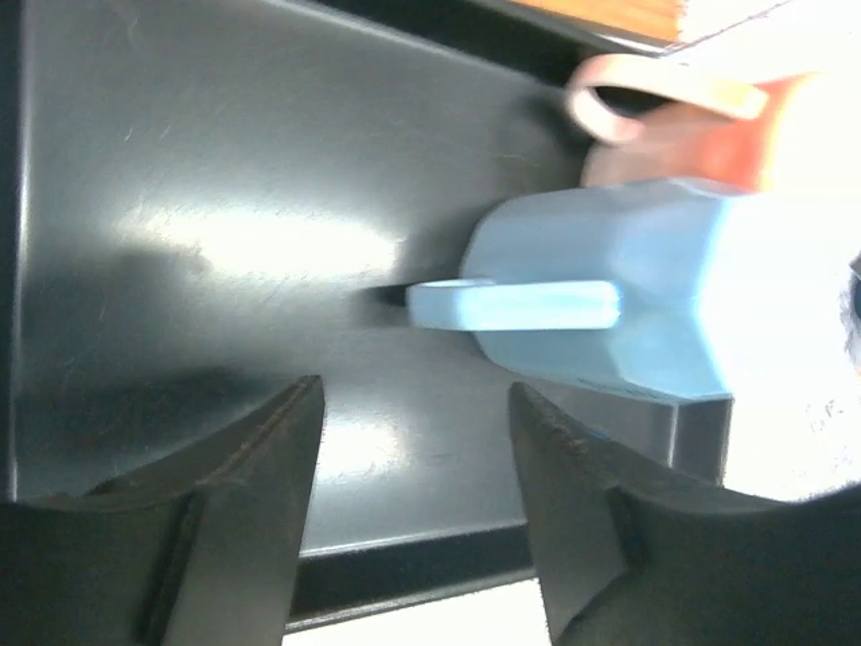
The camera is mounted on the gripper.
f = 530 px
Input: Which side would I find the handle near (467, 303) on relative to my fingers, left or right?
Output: It's right for the handle near (467, 303).
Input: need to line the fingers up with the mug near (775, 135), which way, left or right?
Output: For the mug near (775, 135), it's right.
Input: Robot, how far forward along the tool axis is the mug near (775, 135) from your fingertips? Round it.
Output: 9 cm more.
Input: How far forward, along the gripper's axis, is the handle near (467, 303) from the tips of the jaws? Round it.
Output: 3 cm or so.
